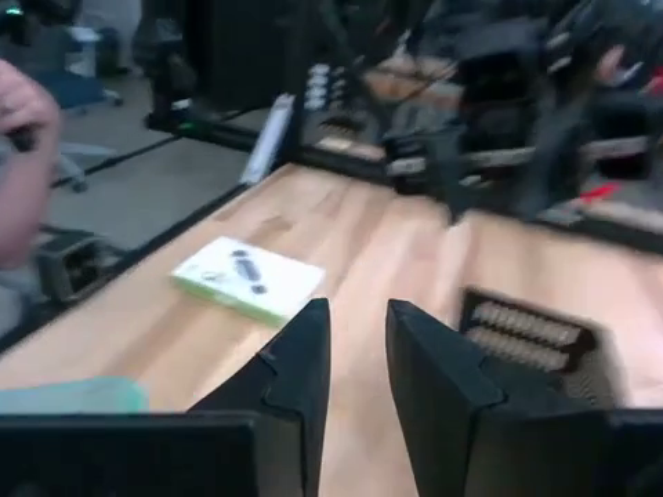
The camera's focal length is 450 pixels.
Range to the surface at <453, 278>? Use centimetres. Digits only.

49.4

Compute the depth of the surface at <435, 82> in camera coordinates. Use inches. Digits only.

64.9

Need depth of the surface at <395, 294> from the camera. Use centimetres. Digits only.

45.2

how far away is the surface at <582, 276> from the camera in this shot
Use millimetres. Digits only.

537

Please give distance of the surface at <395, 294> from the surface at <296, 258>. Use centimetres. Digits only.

11.2

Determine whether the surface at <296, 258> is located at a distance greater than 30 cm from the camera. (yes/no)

yes

